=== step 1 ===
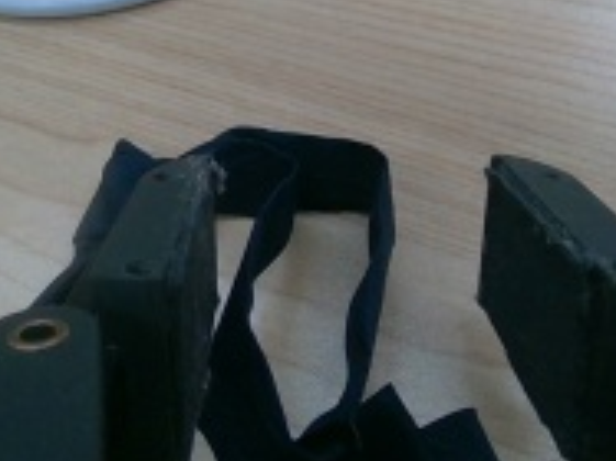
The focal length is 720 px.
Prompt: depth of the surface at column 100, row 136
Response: I'd say 15.7 centimeters.

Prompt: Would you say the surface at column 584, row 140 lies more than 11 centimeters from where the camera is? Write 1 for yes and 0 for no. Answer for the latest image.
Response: 1

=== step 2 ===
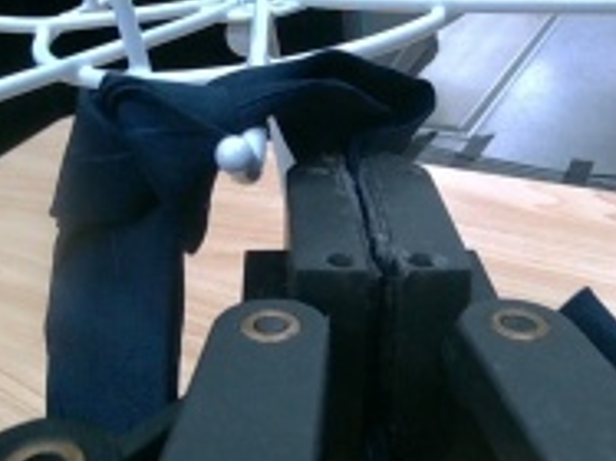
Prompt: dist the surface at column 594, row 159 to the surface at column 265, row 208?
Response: It comes to 134.0 centimeters.

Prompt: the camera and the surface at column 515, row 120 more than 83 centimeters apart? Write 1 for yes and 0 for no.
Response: 1

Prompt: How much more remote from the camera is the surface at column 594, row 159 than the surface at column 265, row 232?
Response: The gap is 117.0 centimeters.

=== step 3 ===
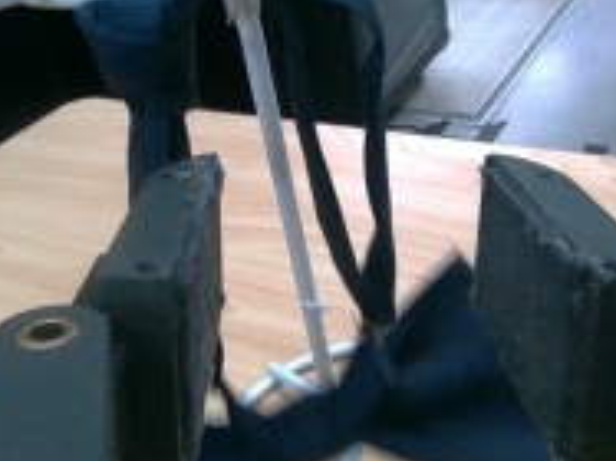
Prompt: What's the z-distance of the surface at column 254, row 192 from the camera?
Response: About 44.9 centimeters.

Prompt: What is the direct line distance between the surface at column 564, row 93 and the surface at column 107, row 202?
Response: 159.5 centimeters or so.

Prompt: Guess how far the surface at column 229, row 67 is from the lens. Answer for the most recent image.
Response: Approximately 144.9 centimeters.

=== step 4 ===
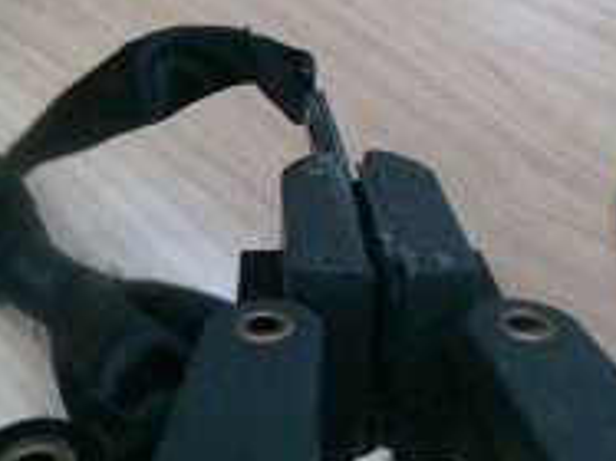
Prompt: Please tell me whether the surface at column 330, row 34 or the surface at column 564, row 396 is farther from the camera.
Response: My answer is the surface at column 330, row 34.

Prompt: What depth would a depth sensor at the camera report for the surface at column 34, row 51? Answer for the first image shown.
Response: That's 17.3 centimeters.

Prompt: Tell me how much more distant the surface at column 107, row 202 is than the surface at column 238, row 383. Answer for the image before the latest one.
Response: Approximately 14.6 centimeters.

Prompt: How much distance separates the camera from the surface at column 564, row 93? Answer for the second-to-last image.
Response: Maybe 181.6 centimeters.

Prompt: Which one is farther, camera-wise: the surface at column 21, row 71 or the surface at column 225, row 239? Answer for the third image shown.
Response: The surface at column 21, row 71 is the farther one.

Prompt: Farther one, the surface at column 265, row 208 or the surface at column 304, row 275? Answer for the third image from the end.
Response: The surface at column 265, row 208 is deeper.

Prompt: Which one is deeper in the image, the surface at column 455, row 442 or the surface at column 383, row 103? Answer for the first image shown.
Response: The surface at column 383, row 103, it's more distant.

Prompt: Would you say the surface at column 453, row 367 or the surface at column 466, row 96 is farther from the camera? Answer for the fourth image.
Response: The surface at column 466, row 96 is the more distant one.

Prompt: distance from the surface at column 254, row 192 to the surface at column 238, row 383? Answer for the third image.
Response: About 15.6 centimeters apart.

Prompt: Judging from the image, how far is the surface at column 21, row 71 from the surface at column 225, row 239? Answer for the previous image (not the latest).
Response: Approximately 107.0 centimeters.

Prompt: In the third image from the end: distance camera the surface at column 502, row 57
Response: Approximately 212.3 centimeters.

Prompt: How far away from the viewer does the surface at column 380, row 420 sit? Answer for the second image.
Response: 8.7 centimeters or so.

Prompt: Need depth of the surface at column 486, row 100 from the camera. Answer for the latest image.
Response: The depth is 22.7 centimeters.

